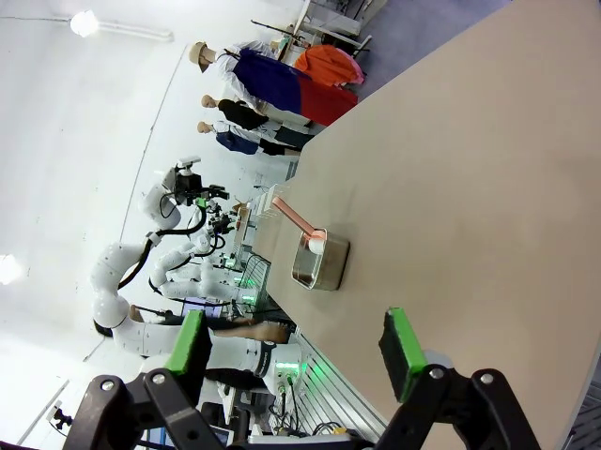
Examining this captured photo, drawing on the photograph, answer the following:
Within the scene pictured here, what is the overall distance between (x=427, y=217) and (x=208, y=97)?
161.60 inches

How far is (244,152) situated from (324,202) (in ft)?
13.383

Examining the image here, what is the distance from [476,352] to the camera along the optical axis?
0.307m

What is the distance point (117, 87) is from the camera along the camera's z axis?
3.814 metres

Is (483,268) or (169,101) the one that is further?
(169,101)

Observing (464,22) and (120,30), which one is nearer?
(464,22)

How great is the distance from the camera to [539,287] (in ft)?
0.839

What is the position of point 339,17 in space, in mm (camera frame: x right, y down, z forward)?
(458, -2634, 3602)

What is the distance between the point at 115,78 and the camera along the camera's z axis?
378.0 cm

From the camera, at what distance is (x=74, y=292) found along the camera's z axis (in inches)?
155.14

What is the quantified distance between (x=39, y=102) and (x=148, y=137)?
69.66 inches

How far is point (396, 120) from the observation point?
0.614m

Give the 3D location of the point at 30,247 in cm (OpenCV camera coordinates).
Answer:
(-374.7, 23.5, 362.3)

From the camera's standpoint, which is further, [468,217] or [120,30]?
[120,30]

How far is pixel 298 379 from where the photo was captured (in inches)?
41.97

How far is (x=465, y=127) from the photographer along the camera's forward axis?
1.357 ft

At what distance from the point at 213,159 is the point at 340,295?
426.8 centimetres
